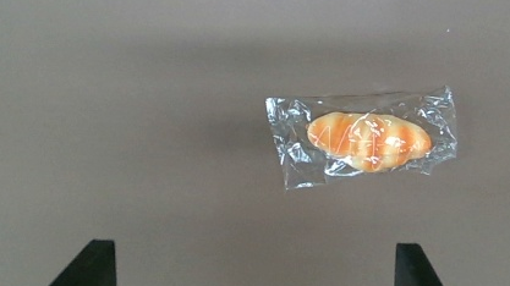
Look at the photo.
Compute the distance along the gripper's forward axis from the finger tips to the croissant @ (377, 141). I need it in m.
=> 0.325
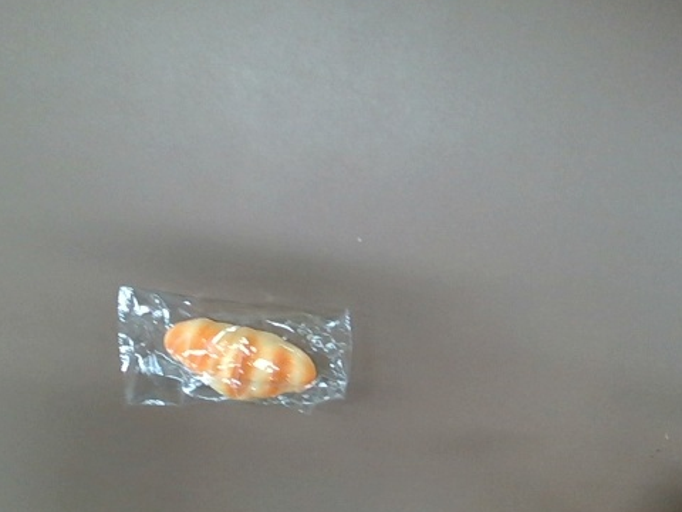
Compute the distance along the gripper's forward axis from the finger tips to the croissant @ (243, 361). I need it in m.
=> 0.298
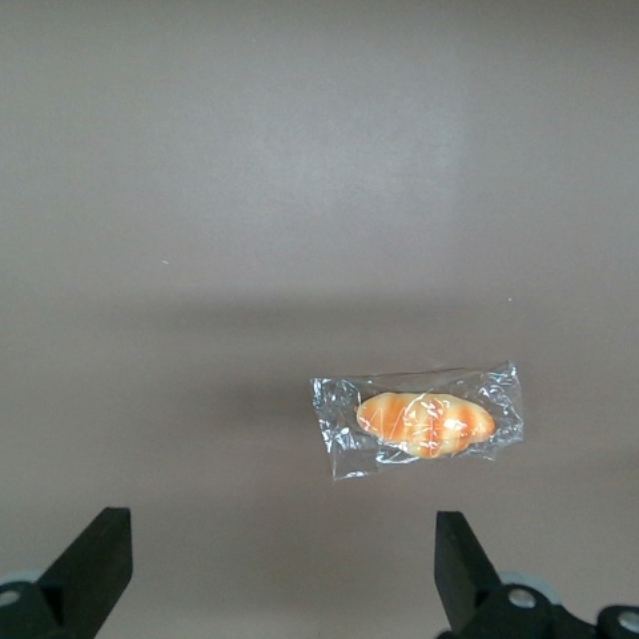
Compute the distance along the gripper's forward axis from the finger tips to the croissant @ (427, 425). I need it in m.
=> 0.311
